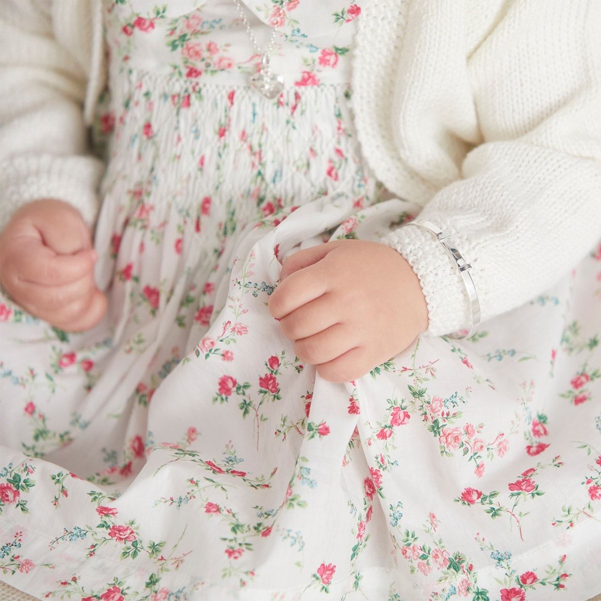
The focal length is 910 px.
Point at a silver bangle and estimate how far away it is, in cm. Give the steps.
Location: (462, 271)
Opposite edges: (430, 222), (480, 321)
Size in pixels = √((480 − 430)² + (321 − 222)²) = 111 px
Physical size ≈ 4.2 cm
Distance = focal length × physical size ÷ size in pixels = 910 × 4.2 ÷ 111 = 34.4 cm
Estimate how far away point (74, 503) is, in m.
0.332
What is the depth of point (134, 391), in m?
0.396
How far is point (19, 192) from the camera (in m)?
0.409
